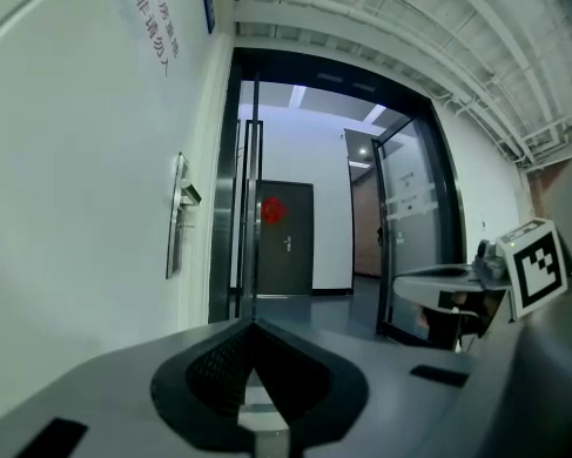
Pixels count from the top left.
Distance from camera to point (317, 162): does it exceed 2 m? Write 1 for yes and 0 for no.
1

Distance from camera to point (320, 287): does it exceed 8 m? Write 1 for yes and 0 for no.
0

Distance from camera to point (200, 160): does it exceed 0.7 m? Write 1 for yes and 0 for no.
0

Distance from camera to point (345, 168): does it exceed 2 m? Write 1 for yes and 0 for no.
1

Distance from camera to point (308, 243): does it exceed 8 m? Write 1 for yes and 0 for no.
0

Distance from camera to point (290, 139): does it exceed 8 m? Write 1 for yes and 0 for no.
0

